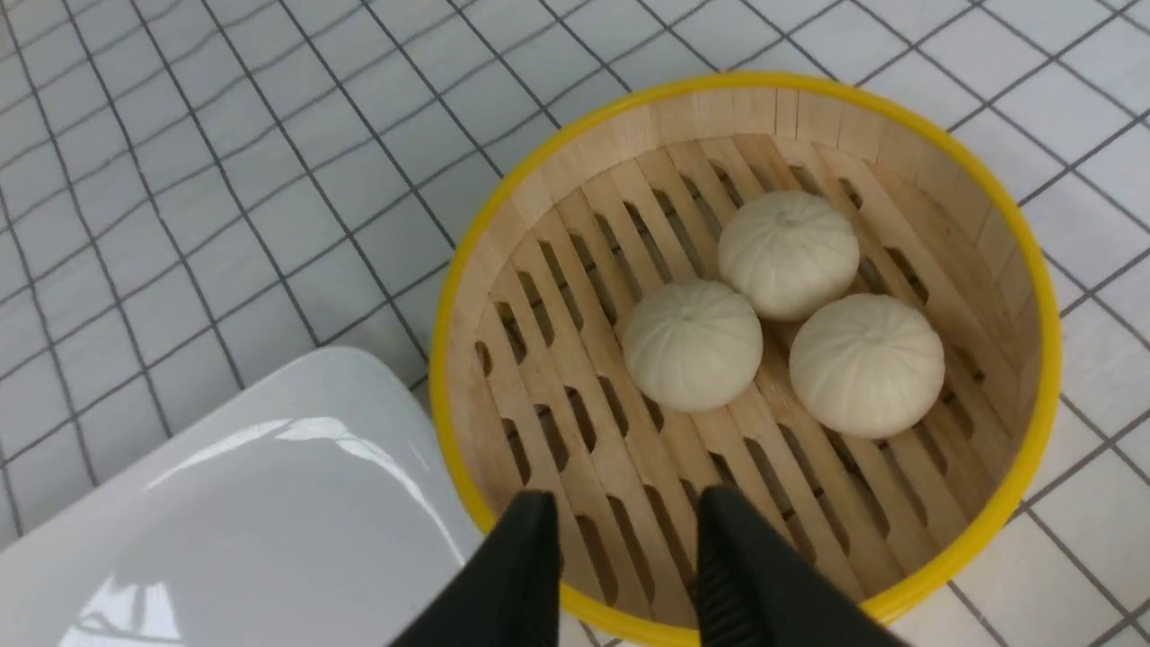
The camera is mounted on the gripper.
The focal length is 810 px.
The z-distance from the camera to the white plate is thirty-six centimetres.
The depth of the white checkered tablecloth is forty-five centimetres.
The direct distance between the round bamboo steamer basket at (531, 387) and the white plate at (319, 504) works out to eleven centimetres.
